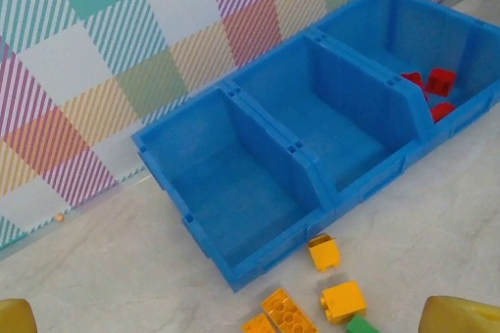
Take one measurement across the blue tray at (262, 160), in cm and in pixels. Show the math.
Real size ≈ 24.7 cm
Opposite edges: (287, 40), (382, 186)
Apparent size = √((382 - 287)² + (186 - 40)²) = 174 px
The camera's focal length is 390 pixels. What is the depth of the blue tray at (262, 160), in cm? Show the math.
Depth = focal length × real size / apparent size = 390 × 24.7 / 174 = 55.4 cm
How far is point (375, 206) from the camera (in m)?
0.502
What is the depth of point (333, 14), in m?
0.577
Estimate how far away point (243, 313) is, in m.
0.463
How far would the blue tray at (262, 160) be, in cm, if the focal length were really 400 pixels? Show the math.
Depth = focal length × real size / apparent size = 400 × 24.7 / 174 = 56.8 cm
